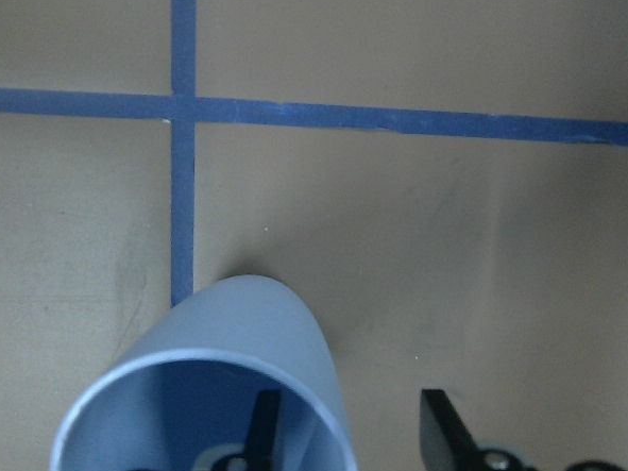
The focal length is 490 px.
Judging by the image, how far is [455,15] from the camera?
19.8 centimetres

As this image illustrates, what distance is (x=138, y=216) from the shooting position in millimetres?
215

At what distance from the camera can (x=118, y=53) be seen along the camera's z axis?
201 mm

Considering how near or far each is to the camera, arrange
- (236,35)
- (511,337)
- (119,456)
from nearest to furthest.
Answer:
1. (119,456)
2. (236,35)
3. (511,337)

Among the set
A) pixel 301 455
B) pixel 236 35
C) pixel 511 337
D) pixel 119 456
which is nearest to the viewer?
pixel 119 456

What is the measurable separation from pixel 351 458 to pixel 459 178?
0.130 metres

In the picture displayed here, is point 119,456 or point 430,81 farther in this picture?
point 430,81

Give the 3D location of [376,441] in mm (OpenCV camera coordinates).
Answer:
(30, 99, 237)

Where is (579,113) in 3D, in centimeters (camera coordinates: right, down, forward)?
(11.0, -5.1, 20.5)

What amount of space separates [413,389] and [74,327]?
0.522 ft

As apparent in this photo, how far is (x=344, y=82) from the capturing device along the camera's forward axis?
0.203 meters

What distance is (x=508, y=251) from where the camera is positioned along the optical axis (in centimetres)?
21.7

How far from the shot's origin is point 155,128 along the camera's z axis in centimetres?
20.7

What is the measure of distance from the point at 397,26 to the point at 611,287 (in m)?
0.148

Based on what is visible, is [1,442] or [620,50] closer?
[620,50]

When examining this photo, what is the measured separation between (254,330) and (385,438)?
0.136m

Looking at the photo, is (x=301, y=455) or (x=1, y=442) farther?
(x=1, y=442)

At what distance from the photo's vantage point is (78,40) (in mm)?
200

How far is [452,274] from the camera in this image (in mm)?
220

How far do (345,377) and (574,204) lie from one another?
5.00 inches

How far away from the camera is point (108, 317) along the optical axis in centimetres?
22.4

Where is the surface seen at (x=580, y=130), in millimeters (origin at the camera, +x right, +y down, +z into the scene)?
(112, -44, 207)

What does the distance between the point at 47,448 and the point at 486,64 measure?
0.875 feet
